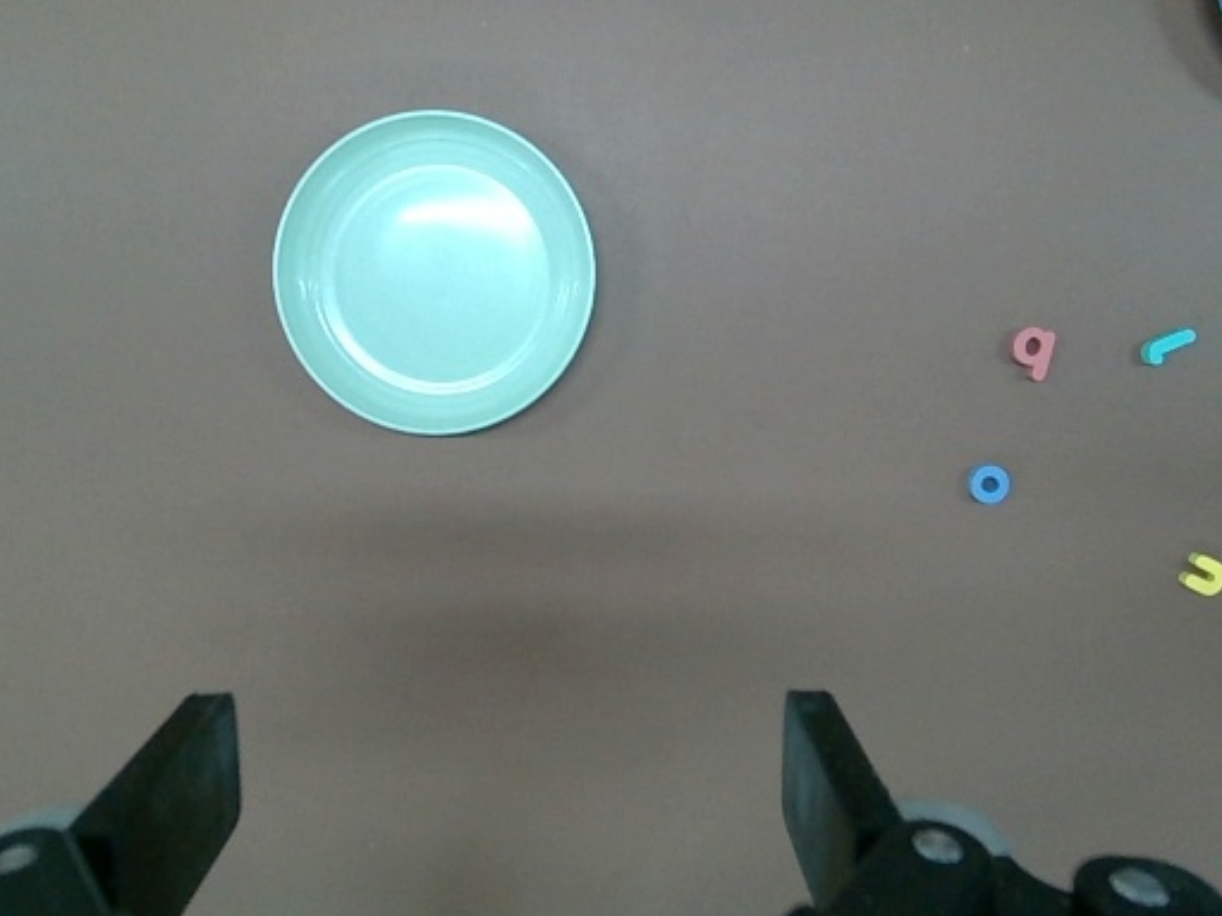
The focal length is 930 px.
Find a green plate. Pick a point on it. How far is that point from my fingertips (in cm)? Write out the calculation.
Where the fingertips would meet: at (513, 712), depth ≈ 16.4 cm
Green plate: at (434, 261), depth ≈ 58.6 cm
Ahead = object depth − fingertip depth = 58.6 − 16.4 = 42.2 cm
Right of the fingertips ≈ -7.7 cm
Down from the fingertips ≈ -12.5 cm
Total distance = √(ahead² + right² + down²) = √(42.2² + (-7.7)² + (-12.5)²) = 44.7 cm
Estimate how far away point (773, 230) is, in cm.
58.8
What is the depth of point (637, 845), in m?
0.615
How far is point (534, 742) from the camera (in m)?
0.611
